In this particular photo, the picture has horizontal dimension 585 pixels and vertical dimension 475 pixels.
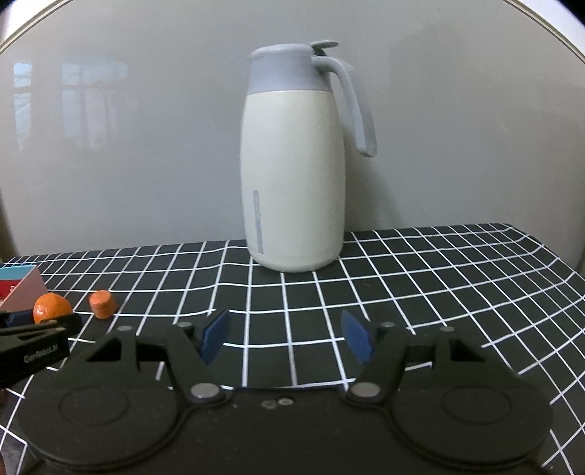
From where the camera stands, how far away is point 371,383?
0.057m

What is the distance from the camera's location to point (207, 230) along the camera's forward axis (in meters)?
0.439

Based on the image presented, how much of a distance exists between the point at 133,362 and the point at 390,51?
47.9cm

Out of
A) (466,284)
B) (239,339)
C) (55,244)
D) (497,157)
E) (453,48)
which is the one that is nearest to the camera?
(239,339)

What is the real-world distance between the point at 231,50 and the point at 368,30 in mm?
215

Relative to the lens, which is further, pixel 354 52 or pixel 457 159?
pixel 457 159

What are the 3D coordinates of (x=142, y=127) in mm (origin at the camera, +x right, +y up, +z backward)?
(-231, 192, -362)

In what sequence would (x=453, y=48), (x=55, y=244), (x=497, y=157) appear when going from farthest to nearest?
(x=55, y=244) → (x=497, y=157) → (x=453, y=48)

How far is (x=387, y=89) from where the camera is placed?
1.163 ft

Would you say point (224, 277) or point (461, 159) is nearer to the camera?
point (224, 277)

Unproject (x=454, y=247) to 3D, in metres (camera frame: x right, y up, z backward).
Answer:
(0.265, 0.000, -0.373)

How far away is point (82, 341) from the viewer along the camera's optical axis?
0.218 metres

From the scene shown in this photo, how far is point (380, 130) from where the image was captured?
38.4cm

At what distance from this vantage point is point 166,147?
37.9 cm

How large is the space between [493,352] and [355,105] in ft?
0.887

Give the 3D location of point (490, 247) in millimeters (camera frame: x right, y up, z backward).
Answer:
(342, 0, -365)

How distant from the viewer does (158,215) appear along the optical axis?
1.395ft

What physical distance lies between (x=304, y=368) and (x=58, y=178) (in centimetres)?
54.7

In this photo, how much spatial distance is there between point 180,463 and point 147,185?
450 millimetres

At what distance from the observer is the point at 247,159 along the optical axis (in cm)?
29.3

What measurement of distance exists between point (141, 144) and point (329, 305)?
374 millimetres

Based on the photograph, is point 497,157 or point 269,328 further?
point 497,157

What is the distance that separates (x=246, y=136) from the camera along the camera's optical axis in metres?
0.287
